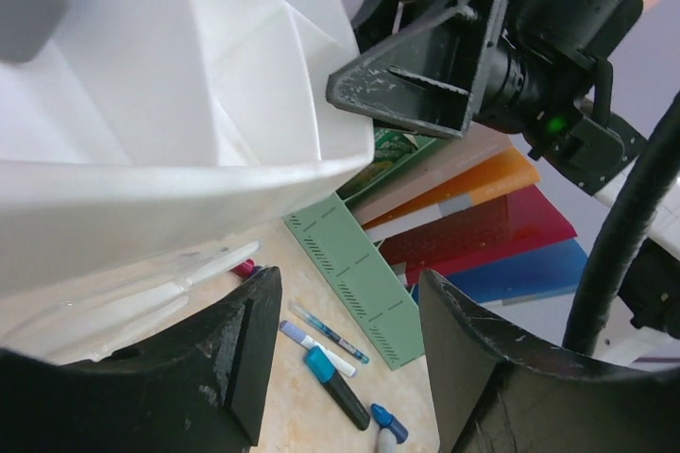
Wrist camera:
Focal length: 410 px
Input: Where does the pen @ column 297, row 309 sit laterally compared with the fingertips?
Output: 6.0 cm to the left.
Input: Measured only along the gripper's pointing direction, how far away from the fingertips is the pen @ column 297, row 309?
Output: 15.8 cm.
